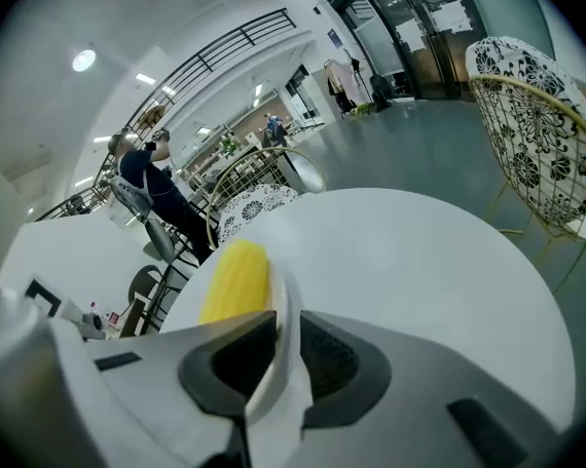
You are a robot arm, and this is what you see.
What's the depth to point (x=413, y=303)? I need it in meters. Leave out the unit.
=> 0.084
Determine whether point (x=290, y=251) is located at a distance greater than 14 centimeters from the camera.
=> yes
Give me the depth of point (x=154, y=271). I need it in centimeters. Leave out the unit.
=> 148.6
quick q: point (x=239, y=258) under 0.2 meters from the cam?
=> yes
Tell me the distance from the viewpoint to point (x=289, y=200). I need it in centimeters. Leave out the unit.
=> 64.3
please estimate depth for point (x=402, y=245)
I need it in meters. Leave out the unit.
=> 0.114
